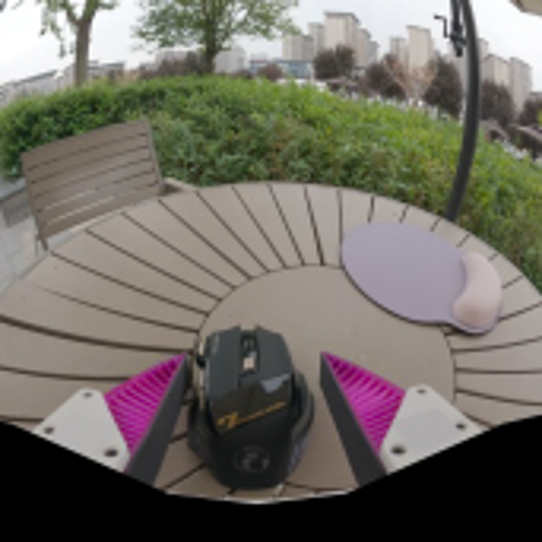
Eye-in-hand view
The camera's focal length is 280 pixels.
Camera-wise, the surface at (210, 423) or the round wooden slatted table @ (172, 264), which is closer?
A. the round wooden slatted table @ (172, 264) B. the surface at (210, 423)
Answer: B
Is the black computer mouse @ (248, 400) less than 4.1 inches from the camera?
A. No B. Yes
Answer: A
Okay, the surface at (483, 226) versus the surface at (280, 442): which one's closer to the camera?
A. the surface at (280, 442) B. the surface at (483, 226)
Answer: A
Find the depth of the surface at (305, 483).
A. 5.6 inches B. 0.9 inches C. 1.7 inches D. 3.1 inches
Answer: A
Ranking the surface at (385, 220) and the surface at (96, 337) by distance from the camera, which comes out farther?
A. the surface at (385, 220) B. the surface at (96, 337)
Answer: A
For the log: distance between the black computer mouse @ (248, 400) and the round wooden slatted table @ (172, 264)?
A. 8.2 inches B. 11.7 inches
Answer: A
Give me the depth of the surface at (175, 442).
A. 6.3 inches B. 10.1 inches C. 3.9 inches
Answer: A
